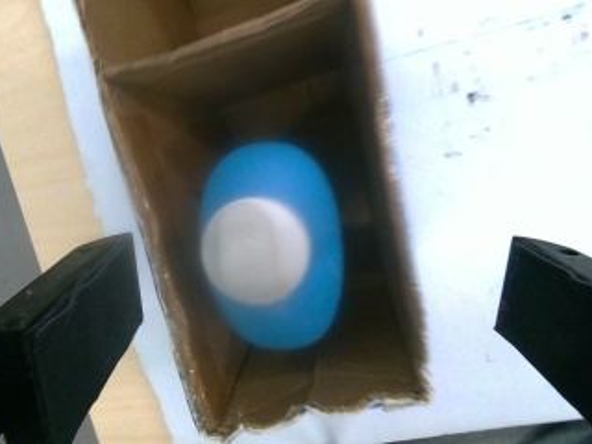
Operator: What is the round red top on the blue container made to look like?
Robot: The round top is white, not red.
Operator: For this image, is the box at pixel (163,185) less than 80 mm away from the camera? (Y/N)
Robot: N
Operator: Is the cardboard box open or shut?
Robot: The cardboard box is open.
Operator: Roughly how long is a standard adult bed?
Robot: A standard adult bed is roughly two metres long.
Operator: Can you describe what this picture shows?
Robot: A blue bottle-like container with a round white top sits in a brown cardboard box on a white surface, with dark gripper fingers at either side of the view.
